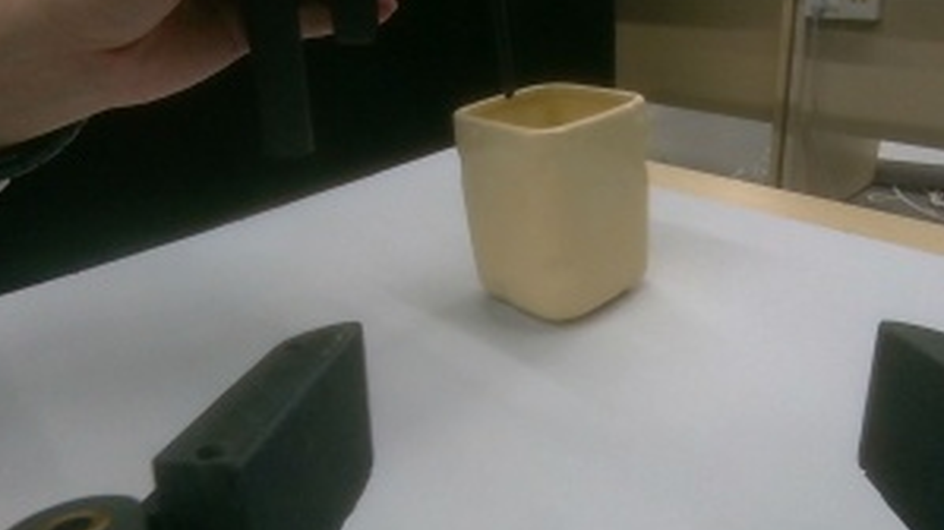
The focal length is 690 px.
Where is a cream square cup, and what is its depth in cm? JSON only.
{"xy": [554, 140], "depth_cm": 32.5}
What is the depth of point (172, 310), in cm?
43.7
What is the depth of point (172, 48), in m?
0.302
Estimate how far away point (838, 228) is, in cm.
50.7
